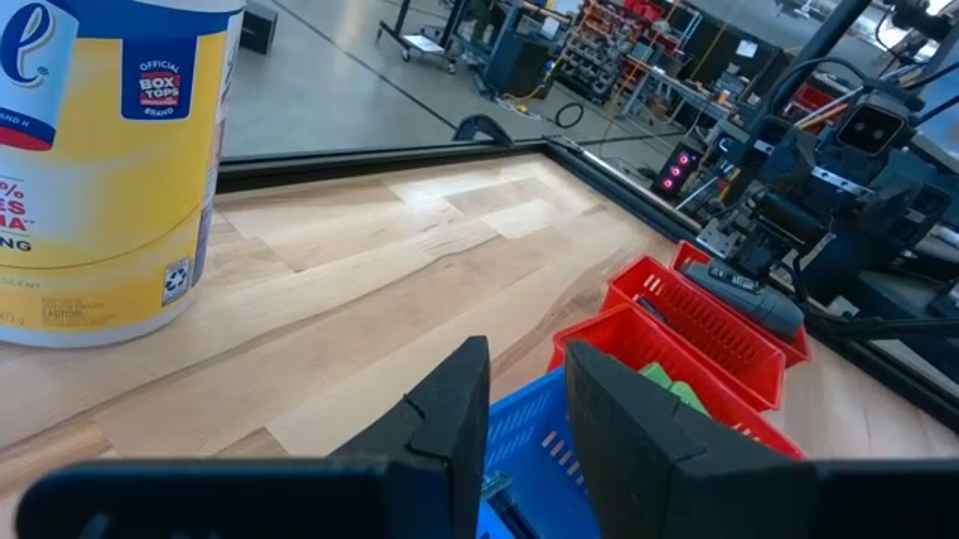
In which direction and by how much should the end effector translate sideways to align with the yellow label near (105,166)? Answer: 152 mm left
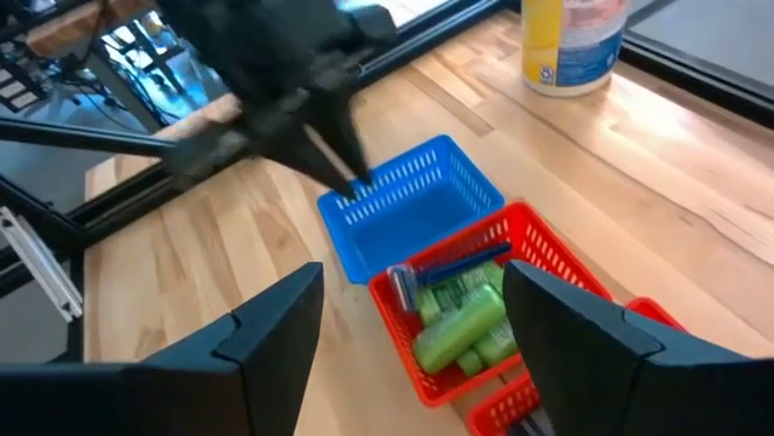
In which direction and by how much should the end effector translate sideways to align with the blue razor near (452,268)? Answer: 49 mm right
